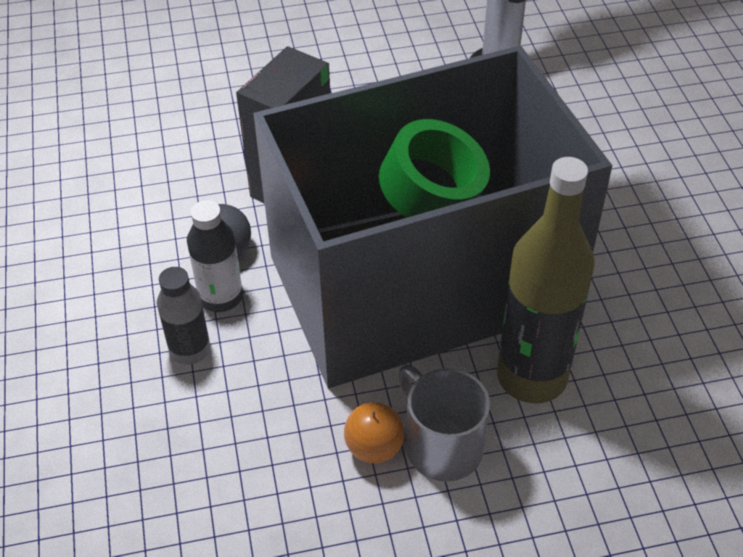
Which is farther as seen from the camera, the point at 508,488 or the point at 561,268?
the point at 508,488

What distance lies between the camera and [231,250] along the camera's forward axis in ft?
3.75

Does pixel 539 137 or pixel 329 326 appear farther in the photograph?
pixel 539 137

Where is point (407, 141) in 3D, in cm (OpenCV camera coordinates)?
(3.6, -13.9, 108.7)

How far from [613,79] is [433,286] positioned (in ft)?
1.79

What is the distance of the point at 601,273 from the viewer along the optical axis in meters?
1.23

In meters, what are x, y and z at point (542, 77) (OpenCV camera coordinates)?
(0.178, -0.210, 1.118)

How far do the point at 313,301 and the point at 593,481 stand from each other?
329 mm

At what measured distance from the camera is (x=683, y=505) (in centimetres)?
104.1

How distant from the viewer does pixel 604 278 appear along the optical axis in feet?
4.03

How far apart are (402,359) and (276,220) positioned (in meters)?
0.20

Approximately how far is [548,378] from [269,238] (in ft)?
1.17

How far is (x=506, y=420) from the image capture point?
1.10 m

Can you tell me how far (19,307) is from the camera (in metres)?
1.21

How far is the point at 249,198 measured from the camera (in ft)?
4.32

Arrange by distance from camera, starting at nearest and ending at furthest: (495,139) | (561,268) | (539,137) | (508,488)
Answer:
(561,268) → (508,488) → (539,137) → (495,139)

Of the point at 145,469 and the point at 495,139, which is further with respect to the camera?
the point at 495,139

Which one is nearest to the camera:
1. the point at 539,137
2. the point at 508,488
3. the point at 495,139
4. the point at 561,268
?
the point at 561,268

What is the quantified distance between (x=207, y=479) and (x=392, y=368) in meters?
0.23

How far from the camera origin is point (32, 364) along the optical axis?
1156 mm

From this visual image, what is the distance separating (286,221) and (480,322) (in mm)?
237

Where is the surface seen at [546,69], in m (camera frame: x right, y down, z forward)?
(0.240, -0.286, 1.470)

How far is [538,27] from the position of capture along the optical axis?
153.2 centimetres
